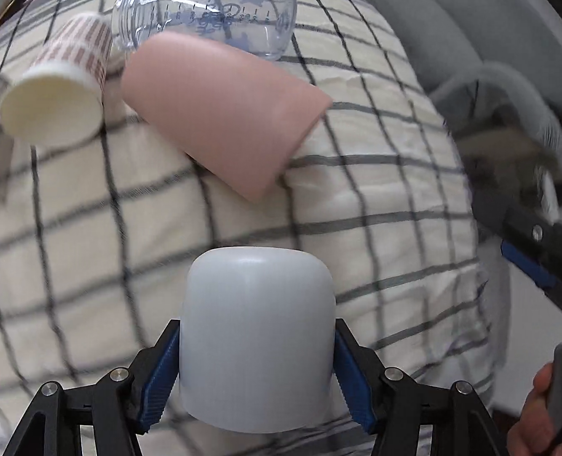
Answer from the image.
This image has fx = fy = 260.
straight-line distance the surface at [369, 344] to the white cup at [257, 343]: 14.2 cm.
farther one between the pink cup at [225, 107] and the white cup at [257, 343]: The pink cup.
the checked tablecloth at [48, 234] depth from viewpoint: 11.8 cm.
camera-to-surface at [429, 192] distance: 22.5 cm.
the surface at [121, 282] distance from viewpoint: 13.3 cm.
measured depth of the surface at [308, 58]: 20.0 cm.
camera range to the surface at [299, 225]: 17.4 cm.
